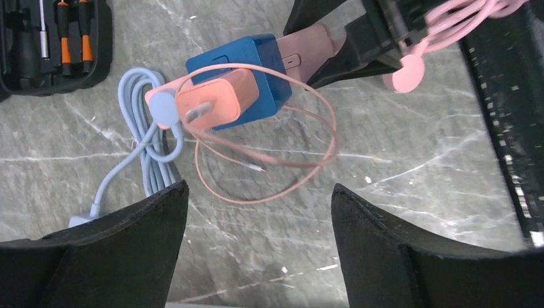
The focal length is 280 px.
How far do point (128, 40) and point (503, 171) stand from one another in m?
0.47

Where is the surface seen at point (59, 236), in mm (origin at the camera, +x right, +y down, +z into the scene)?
(-60, 23, 77)

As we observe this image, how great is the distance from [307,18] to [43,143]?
1.263ft

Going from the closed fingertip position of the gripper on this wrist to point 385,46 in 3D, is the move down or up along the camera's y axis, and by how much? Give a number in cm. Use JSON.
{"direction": "up", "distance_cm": 7.4}

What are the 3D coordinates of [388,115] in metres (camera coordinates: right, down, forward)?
(0.132, -0.046, 0.310)

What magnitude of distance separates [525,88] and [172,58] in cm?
40.2

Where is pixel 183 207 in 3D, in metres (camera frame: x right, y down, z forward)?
(-0.044, 0.026, 0.139)

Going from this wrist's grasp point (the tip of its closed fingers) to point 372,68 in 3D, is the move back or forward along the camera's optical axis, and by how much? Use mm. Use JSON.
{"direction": "forward", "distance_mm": 71}

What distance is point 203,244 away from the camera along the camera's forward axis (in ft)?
1.12

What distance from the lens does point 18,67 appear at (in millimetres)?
360

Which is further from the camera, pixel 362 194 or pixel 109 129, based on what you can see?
pixel 109 129

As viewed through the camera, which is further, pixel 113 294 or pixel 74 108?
pixel 74 108

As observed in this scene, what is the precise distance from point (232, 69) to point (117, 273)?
14.9 cm

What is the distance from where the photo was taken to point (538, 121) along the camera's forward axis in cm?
28.6

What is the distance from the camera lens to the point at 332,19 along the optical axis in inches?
12.63

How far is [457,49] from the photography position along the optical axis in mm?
300

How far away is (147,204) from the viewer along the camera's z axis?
4.22 inches

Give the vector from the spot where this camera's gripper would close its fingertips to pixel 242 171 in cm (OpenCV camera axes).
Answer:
(-2.9, 0.2, 18.5)

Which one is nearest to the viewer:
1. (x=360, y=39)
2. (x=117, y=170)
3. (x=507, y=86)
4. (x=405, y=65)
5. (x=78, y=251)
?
(x=78, y=251)

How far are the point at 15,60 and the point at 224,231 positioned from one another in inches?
13.93

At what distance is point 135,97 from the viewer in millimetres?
349

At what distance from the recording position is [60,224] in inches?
14.57

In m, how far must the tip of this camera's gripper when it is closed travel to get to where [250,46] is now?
0.10

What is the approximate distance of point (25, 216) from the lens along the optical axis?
378 mm

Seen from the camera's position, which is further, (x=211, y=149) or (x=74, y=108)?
(x=74, y=108)

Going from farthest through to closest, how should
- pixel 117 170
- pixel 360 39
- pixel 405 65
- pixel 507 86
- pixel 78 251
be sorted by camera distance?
pixel 117 170 > pixel 507 86 > pixel 405 65 > pixel 360 39 > pixel 78 251

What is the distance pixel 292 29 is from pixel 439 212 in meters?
0.25
